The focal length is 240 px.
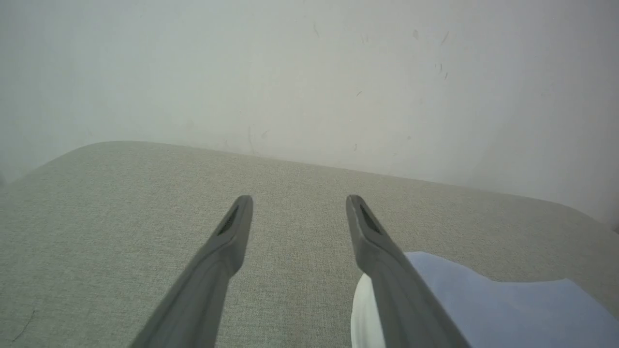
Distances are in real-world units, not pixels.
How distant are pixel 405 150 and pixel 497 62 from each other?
25.9 centimetres

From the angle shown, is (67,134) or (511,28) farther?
(67,134)

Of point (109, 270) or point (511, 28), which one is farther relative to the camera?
point (511, 28)

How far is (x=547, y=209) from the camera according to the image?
0.384m

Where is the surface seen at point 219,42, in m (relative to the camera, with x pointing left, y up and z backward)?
(0.174, 0.245, -0.470)

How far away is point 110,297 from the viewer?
0.594 ft

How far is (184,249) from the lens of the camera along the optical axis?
226 millimetres

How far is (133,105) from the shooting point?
1.766 ft

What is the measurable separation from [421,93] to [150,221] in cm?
54.3

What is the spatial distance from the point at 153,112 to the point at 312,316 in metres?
0.565

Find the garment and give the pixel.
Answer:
(483,309)

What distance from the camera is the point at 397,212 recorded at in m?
0.320

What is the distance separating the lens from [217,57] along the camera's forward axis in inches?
19.10

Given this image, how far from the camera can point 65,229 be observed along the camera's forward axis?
0.233 m

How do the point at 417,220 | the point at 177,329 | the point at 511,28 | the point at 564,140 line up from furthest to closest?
the point at 564,140 → the point at 511,28 → the point at 417,220 → the point at 177,329

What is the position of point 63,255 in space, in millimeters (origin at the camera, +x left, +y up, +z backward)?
(222, -82, -207)

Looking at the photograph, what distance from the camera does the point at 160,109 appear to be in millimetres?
544

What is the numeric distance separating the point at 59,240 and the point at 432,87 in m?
0.637
